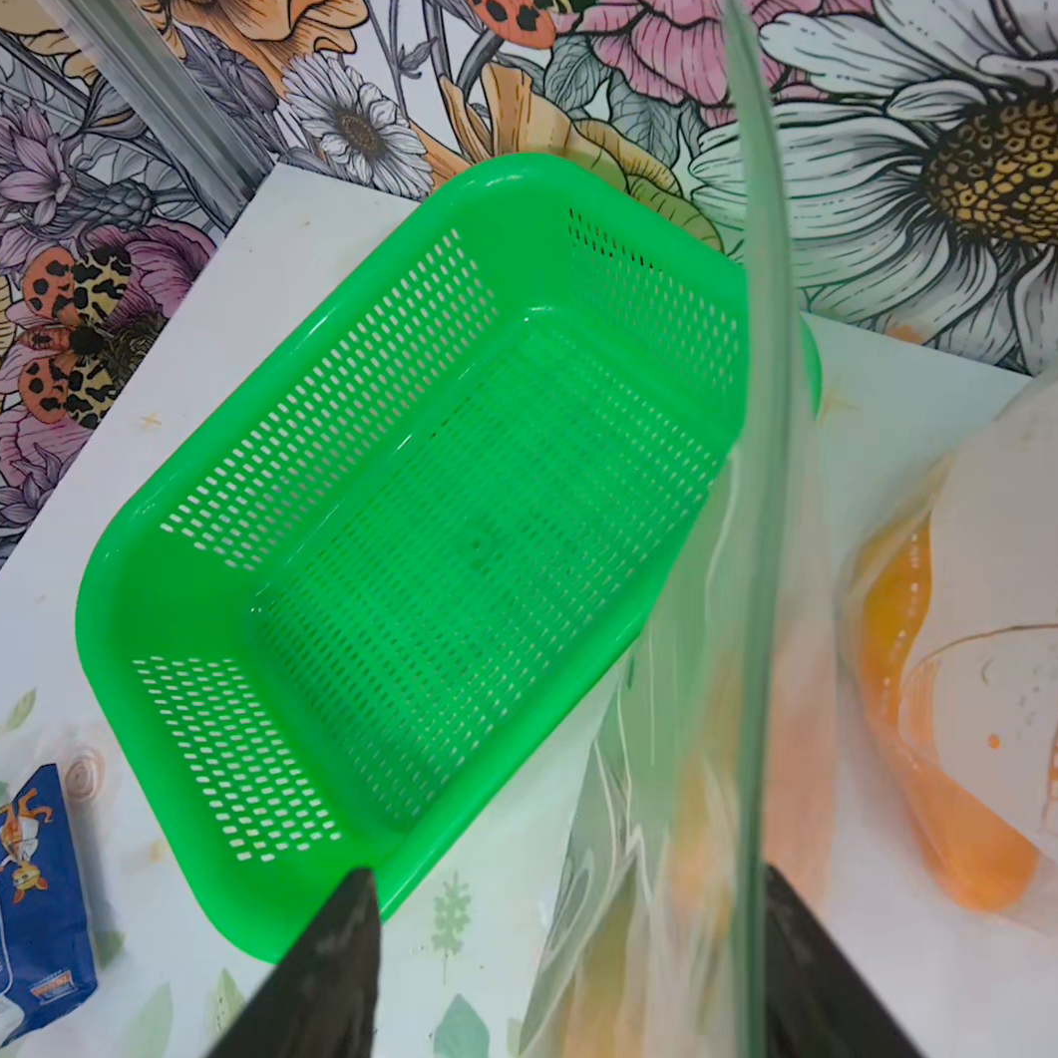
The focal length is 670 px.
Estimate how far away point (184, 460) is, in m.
0.38
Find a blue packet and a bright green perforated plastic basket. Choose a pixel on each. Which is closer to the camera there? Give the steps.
Blue packet: at (14, 914), depth ~ 38.3 cm
Bright green perforated plastic basket: at (387, 561), depth ~ 42.7 cm
Comparison: 38.3 < 42.7
Closer to the camera: blue packet
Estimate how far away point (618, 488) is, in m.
0.40
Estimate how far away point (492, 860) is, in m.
0.36
